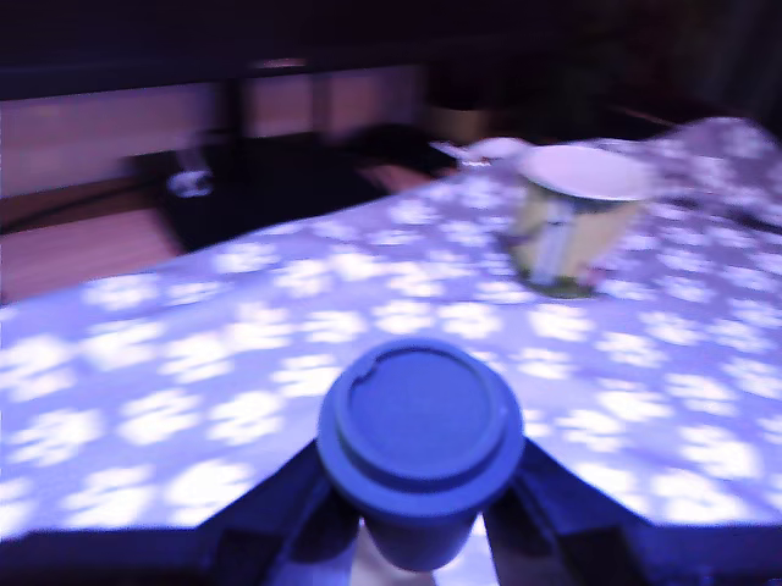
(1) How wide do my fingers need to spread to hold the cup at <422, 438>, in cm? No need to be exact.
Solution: 3 cm.
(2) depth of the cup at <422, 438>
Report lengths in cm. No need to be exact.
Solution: 9 cm.
